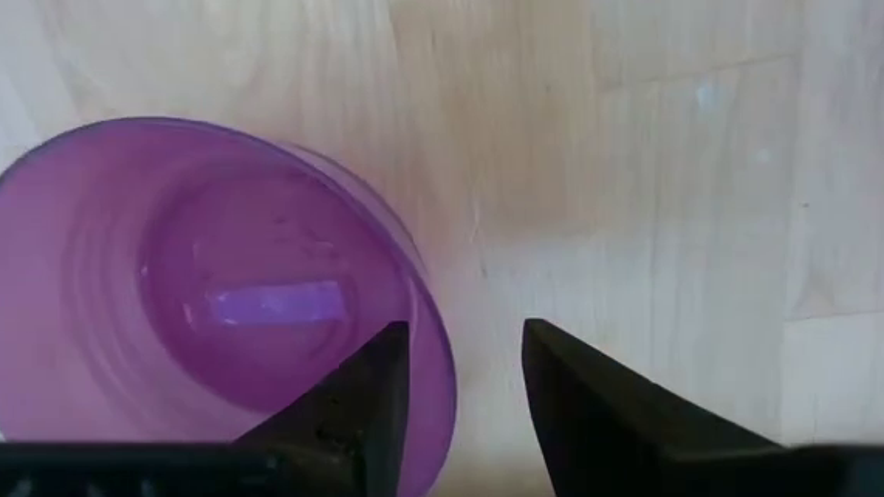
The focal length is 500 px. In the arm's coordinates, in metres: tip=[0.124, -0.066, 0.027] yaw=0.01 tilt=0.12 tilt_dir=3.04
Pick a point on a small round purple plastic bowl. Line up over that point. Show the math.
Small round purple plastic bowl: at (188, 263)
Spot straight below the gripper: (467, 275)
Error right in the picture ≈ -0.083 m
Error up in the picture ≈ 0.001 m
Picture right, in the arm's axes = (cos(yaw), sin(yaw)) = (cos(0.01), sin(0.01)) = (1.000, 0.010)
Picture up, in the arm's axes = (-sin(yaw), cos(yaw)) = (-0.010, 1.000)
Move = error right × picture right + error up × picture up = -0.083 × (1.000, 0.010) + 0.001 × (-0.010, 1.000) = (-0.083, 0.000) m
Target = tip + move = (0.124, -0.066) + (-0.083, 0.000) = (0.041, -0.066) m
Distance to move = √((-0.083)² + 0.000²) = 0.083 m
Lined up to begin with (within 0.02 m)? 0.083 ≥ 0.02, so no
